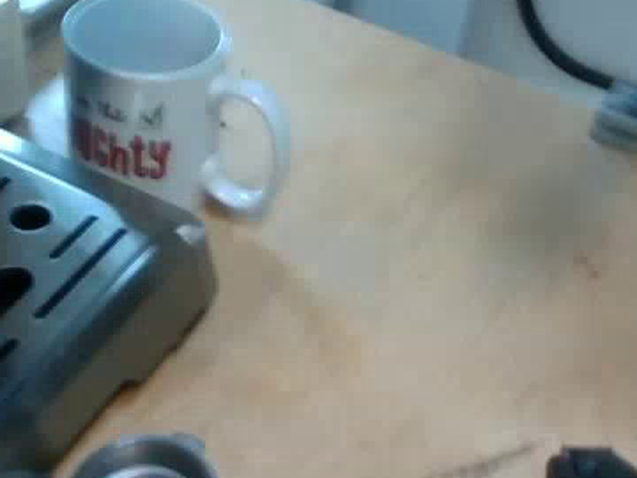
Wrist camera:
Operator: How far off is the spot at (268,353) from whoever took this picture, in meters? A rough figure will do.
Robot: 0.51 m
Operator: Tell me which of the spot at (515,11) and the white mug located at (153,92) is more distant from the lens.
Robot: the spot at (515,11)
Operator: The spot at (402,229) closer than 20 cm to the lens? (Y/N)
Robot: N
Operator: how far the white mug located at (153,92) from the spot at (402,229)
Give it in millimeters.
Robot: 164 mm
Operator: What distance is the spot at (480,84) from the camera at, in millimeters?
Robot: 717 mm
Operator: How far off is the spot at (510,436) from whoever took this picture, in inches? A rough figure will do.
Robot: 19 in
